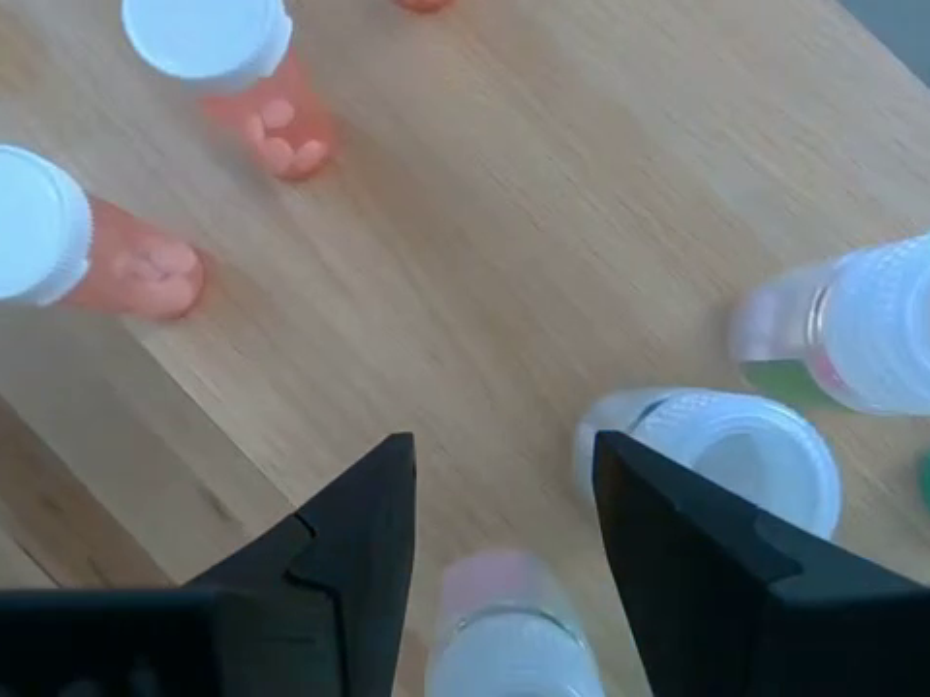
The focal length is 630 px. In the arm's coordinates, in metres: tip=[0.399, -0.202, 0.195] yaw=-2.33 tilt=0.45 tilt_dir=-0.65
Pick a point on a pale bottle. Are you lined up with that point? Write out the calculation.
Pale bottle: at (500, 630)
Going straight down, the gripper lands at: (507, 441)
Error right in the image ~ -0.003 m
Error up in the image ~ -0.030 m
Image right, in the arm's axes = (cos(yaw), sin(yaw)) = (cos(-2.33), sin(-2.33)) = (-0.688, -0.725)
Image up, in the arm's axes = (-sin(yaw), cos(yaw)) = (0.725, -0.688)
Move = error right * image right + error up * image up = -0.003 * (-0.688, -0.725) + (-0.030) * (0.725, -0.688) = (-0.020, 0.023) m
New position = tip + move = (0.399, -0.202) + (-0.020, 0.023) = (0.379, -0.179) m
Distance to move = sqrt((-0.020)**2 + 0.023**2) = 0.030 m
Lined up (within 0.02 m)? 0.030 >= 0.02, so no
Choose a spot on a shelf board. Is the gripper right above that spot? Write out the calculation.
Shelf board: at (464, 252)
Going straight down, the gripper lands at: (507, 441)
Error right in the image ~ -0.011 m
Error up in the image ~ 0.048 m
Image right, in the arm's axes = (cos(yaw), sin(yaw)) = (cos(-2.33), sin(-2.33)) = (-0.688, -0.725)
Image up, in the arm's axes = (-sin(yaw), cos(yaw)) = (0.725, -0.688)
Move = error right * image right + error up * image up = -0.011 * (-0.688, -0.725) + 0.048 * (0.725, -0.688) = (0.042, -0.025) m
New position = tip + move = (0.399, -0.202) + (0.042, -0.025) = (0.441, -0.227) m
Distance to move = sqrt(0.042**2 + (-0.025)**2) = 0.049 m
Lined up (within 0.02 m)? 0.049 >= 0.02, so no
